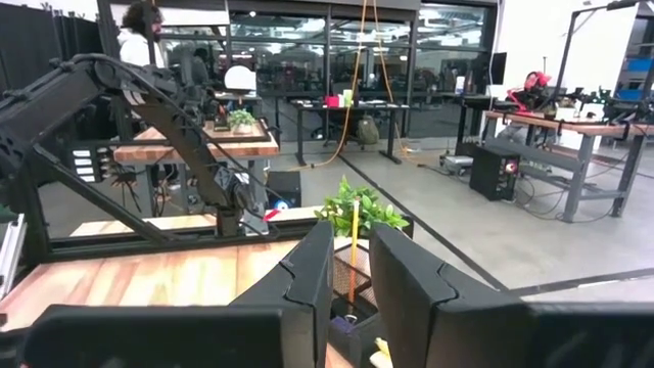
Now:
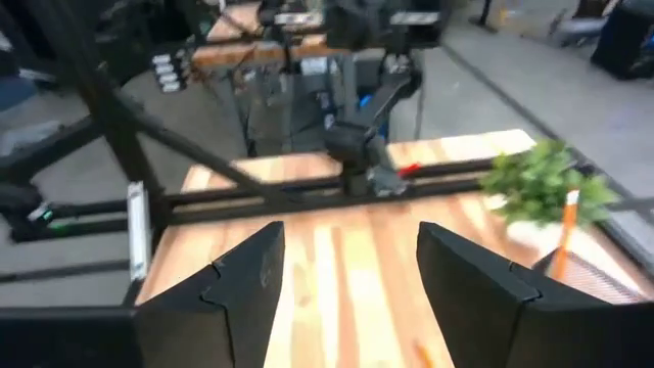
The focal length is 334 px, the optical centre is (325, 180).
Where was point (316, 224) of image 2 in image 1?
[189, 258]
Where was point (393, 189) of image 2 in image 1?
[259, 233]
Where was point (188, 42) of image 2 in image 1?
[112, 141]
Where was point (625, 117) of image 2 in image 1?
[496, 226]
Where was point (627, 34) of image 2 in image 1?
[487, 166]
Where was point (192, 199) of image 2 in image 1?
[77, 242]
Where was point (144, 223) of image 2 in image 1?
[16, 248]
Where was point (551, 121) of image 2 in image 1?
[441, 228]
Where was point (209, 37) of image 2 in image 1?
[134, 139]
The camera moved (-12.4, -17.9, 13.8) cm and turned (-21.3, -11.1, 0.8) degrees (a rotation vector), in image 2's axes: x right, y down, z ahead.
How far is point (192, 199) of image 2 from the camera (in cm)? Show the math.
Match in image 1: (77, 242)
Lens distortion: small
Without the rotation = (77, 242) rotated by (21.3, 11.1, -0.8) degrees = (166, 119)
Shift in y = 119 - 199 = -80 px
Pixels from centre = 119 - 180 = -61 px
Depth = (focal length * move down - pixels from centre * move ahead) / shift = (334 * (-17.9) - (-61) * 13.8) / (-80) = (-5978.6 - (-841.8)) / (-80) = -5136.8 / (-80) = 64.2 cm
